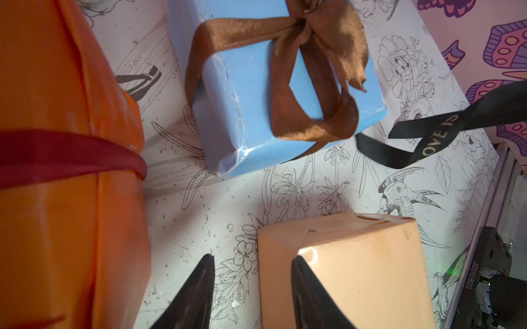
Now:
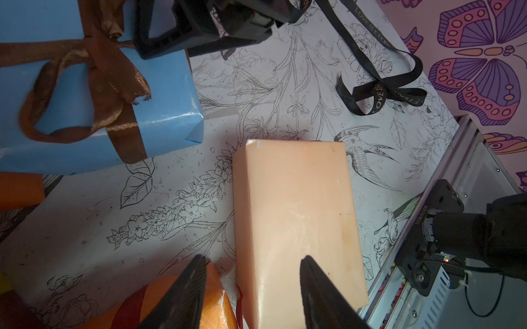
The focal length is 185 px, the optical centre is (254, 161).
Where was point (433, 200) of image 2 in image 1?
[484, 256]
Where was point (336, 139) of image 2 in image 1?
[380, 189]
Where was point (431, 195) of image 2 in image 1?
[480, 249]
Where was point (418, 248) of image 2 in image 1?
[474, 323]
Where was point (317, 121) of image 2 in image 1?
[359, 168]
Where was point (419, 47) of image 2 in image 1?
[459, 63]
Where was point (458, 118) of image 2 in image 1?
[495, 145]
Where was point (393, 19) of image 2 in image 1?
[430, 29]
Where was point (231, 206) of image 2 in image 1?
[257, 309]
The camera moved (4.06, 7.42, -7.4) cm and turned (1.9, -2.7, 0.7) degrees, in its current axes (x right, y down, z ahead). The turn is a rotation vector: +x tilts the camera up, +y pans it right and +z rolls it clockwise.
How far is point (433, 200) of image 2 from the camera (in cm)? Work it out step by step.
Same point in image 1: (484, 256)
Lens distortion: small, but non-square pixels can throw off triangulation
Depth by eye ≈ 33.7 cm
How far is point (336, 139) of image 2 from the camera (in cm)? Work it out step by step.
Same point in image 1: (380, 189)
Lens distortion: small
Corrected for the turn = (380, 189) rotated by (-1.9, 2.7, -0.7) degrees = (394, 195)
Parallax in x = 394 - 336 = 58 px
Pixels from centre = 394 - 254 = 140 px
Depth = (focal length × move right - pixels from centre × move ahead) / parallax = (185 × 4.06 - 140 × (-7.4)) / 58 = (751.1 - (-1036)) / 58 = 1787.1 / 58 = 30.8 cm
